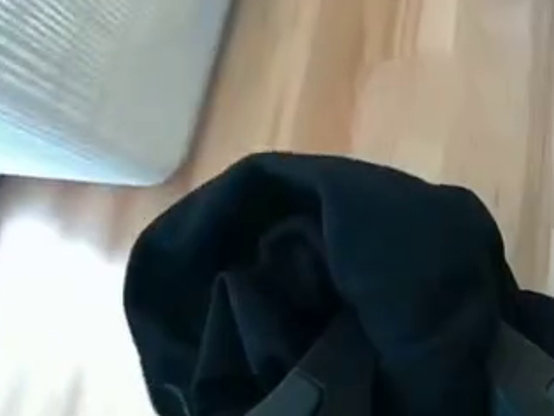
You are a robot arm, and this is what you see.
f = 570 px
Q: i need the depth for pixel (397, 234)
In centimeters, please. Digits only.
A: 8.9
Q: Which of pixel (463, 41) and pixel (83, 322) is at the front, depth-wise?
A: pixel (463, 41)
Q: In this picture, how far from the camera is pixel (444, 176) (centimeters)? Digits only.
A: 22.5
